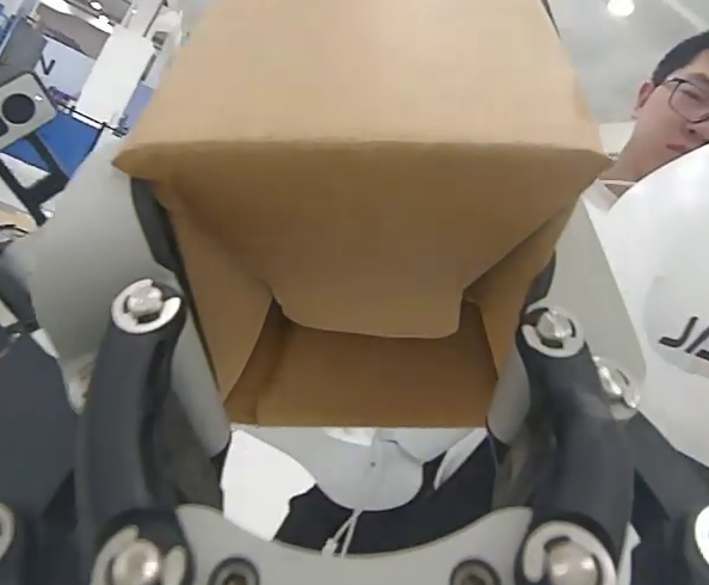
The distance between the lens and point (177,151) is 3.6 inches.
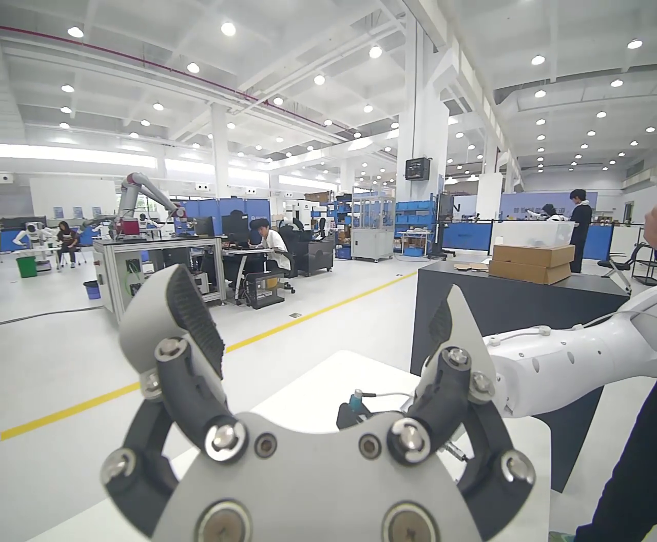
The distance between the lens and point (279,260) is 136.7 inches.
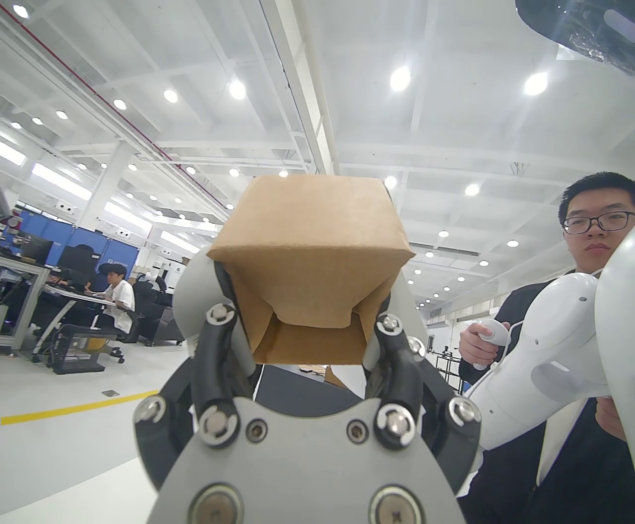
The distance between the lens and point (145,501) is 18.1 inches.
